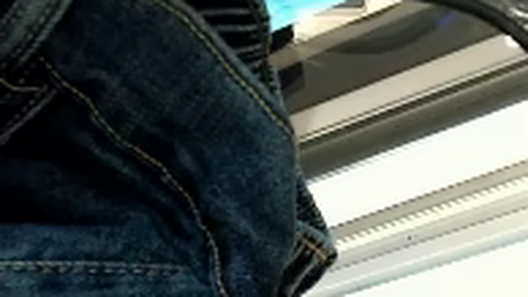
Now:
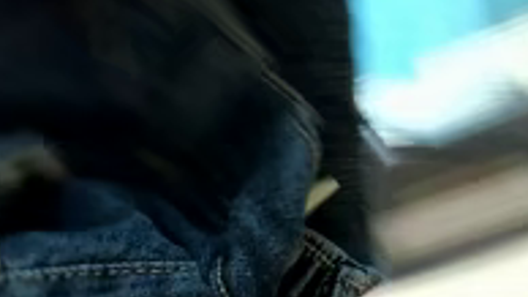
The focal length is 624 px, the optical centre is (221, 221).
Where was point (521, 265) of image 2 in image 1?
[437, 147]
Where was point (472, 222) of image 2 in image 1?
[384, 102]
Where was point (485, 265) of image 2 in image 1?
[400, 150]
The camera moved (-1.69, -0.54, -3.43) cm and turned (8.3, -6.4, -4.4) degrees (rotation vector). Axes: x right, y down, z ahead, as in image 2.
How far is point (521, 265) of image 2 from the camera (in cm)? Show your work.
Same point in image 1: (437, 147)
Lens distortion: small
Corrected for the turn = (437, 147) rotated by (-8.3, 6.4, 4.4) degrees = (519, 257)
Disparity in y = 257 - 265 = -8 px, too small to triangulate
Depth: about 27.5 cm
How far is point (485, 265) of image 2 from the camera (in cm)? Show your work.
Same point in image 1: (400, 150)
Lens distortion: small
Corrected for the turn = (400, 150) rotated by (-8.3, 6.4, 4.4) degrees = (479, 257)
Disparity in y = 257 - 265 = -8 px, too small to triangulate
Depth: about 27.7 cm
